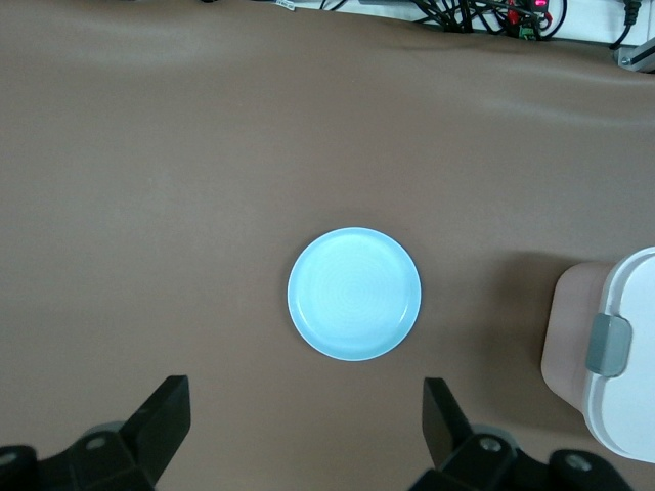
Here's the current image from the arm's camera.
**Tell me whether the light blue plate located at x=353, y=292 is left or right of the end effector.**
right

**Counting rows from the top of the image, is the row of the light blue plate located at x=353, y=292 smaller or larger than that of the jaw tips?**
smaller

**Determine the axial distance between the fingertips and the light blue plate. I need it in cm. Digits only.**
39.8

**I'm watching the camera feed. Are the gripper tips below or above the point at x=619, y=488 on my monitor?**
above

